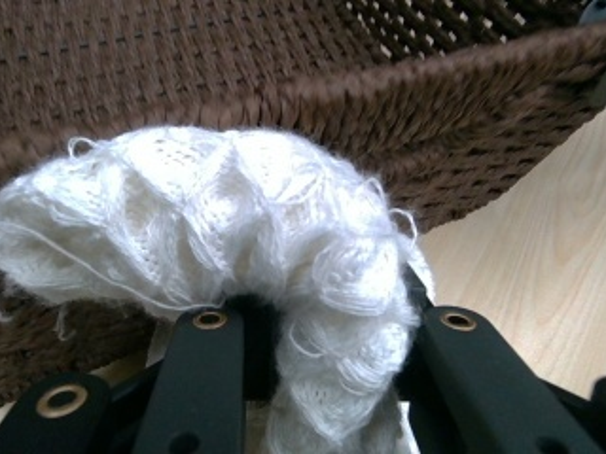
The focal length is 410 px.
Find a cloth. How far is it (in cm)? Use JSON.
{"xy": [250, 226], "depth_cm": 6.5}
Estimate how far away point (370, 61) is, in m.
0.273
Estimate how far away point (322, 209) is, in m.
0.065
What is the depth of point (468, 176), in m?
0.172
